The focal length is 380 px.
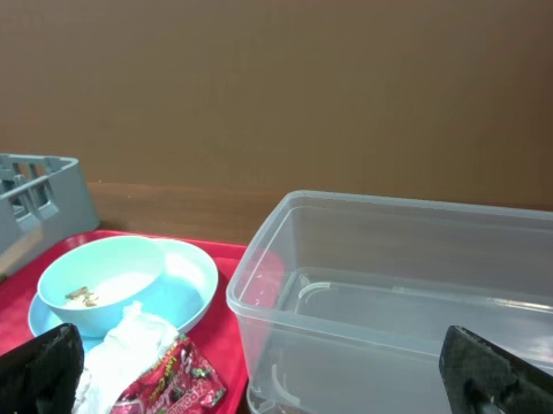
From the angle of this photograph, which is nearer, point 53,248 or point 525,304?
point 525,304

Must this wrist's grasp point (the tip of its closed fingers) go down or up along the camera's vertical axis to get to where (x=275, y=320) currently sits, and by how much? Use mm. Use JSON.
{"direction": "down", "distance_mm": 34}

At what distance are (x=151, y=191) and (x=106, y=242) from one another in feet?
0.840

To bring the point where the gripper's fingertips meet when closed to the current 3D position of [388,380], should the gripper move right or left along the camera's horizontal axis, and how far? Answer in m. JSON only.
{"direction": "right", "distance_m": 0.069}

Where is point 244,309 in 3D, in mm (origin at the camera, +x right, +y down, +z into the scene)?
(-20, 64, 230)

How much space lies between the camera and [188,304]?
369mm

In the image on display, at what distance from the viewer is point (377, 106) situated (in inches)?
21.64

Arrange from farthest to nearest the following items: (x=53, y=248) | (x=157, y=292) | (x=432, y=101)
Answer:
(x=432, y=101)
(x=53, y=248)
(x=157, y=292)

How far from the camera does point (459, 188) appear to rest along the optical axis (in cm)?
57.6

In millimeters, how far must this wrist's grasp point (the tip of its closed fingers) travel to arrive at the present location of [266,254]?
207

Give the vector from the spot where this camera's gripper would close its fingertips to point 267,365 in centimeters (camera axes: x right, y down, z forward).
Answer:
(-0.2, 7.3, 15.8)

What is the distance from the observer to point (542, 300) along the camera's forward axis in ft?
1.181

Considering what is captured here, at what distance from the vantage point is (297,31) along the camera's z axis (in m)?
0.525

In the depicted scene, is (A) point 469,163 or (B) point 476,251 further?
(A) point 469,163

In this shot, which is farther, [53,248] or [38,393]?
[53,248]

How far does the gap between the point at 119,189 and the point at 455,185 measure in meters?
0.562

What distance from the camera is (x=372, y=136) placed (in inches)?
22.40

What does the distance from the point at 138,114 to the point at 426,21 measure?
1.505 feet

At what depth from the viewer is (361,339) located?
0.695 feet

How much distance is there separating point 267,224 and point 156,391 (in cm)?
15.0

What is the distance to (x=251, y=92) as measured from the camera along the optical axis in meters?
0.574

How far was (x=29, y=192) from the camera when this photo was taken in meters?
0.429

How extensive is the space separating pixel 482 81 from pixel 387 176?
0.588 feet

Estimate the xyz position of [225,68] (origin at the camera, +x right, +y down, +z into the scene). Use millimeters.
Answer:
(-78, -211, 565)

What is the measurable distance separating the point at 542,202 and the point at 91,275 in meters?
0.616

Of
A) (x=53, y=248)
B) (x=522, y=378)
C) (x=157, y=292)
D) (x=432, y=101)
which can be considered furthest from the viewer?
(x=432, y=101)

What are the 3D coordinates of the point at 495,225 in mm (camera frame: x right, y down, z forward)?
(197, 17, 343)
